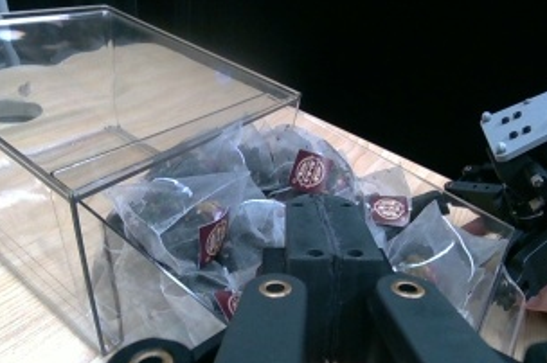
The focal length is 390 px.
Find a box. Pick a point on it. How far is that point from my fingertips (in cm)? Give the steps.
Where the fingertips would meet: at (312, 231), depth: about 11.4 cm
Box: at (54, 99), depth: about 30.8 cm
Ahead = object depth - fingertip depth = 30.8 - 11.4 = 19.4 cm
Right of the fingertips: about -18.7 cm
Down from the fingertips: about -9.1 cm
Straight-line distance = sqrt(ahead^2 + right^2 + down^2) = sqrt(19.4^2 + (-18.7)^2 + (-9.1)^2) = 28.4 cm
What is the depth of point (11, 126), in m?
0.293
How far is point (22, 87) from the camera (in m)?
0.280
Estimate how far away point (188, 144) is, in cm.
18.1
